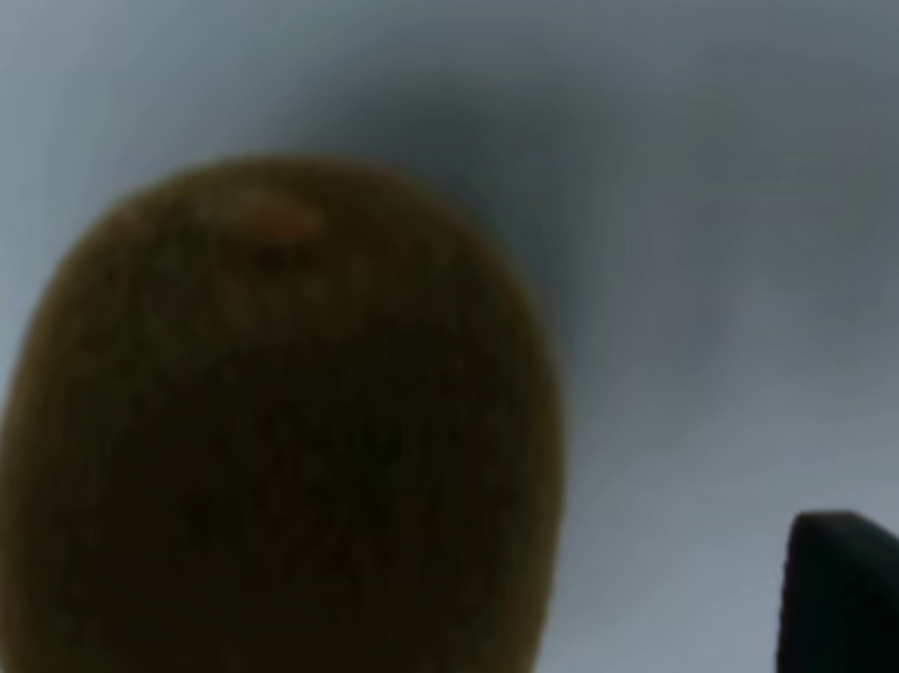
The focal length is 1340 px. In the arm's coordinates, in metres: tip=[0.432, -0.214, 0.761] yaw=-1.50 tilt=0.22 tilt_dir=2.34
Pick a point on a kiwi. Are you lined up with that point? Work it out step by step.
Kiwi: pixel (276, 470)
Going straight down, the gripper lands at: (311, 598)
Error right in the picture ≈ -0.004 m
Error up in the picture ≈ 0.012 m
Picture right, in the arm's axes = (cos(yaw), sin(yaw)) = (cos(-1.50), sin(-1.50)) = (0.071, -0.997)
Picture up, in the arm's axes = (-sin(yaw), cos(yaw)) = (0.997, 0.071)
Move = error right * picture right + error up * picture up = -0.004 * (0.071, -0.997) + 0.012 * (0.997, 0.071) = (0.012, 0.005) m
New position = tip + move = (0.432, -0.214) + (0.012, 0.005) = (0.444, -0.209) m
Distance to move = sqrt(0.012^2 + 0.005^2) = 0.013 m
Lined up (within 0.02 m)? 0.013 < 0.02, so yes
